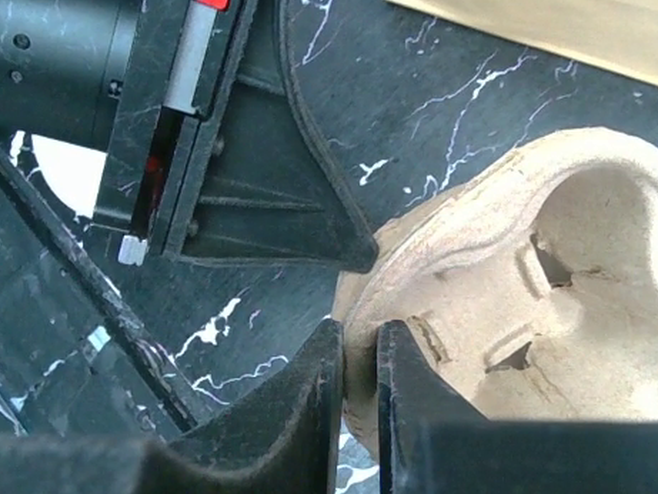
quick check: pixel (122, 6) or pixel (223, 202) closer to cam? Answer in a sentence.

In this photo, of pixel (122, 6) and pixel (223, 202), the one closer to the camera is pixel (122, 6).

how much deeper in the frame is pixel (269, 193) than pixel (57, 43)
Measure in cm. Roughly is fine. Answer in a sentence.

Behind pixel (57, 43), at a greater camera distance, sits pixel (269, 193), by 5 cm.

Range to pixel (154, 183)? Measure in cm. Roughly is fine. Answer in a sentence.

The z-distance from the camera to pixel (154, 183) is 19 cm.

What depth would a depth sensor at the camera report for pixel (655, 220)? Measure in cm. Roughly is fine. Answer in a sentence.

Seen from the camera, pixel (655, 220) lies at a depth of 14 cm.

depth from camera for pixel (320, 314)
Measure in cm. Roughly is fine. Answer in a sentence.

From the lens, pixel (320, 314) is about 29 cm away.

Straight-line distance, pixel (269, 193) to pixel (223, 202)? Measure in cm. Roughly is fine. Answer in a sentence.

Measured point to point, pixel (269, 193) and pixel (223, 202) are 2 cm apart.

Next, the distance between pixel (320, 314) and pixel (154, 183). Measure in cm. Roughly is fine. Answer in a sentence.

From pixel (320, 314) to pixel (154, 183) it is 12 cm.

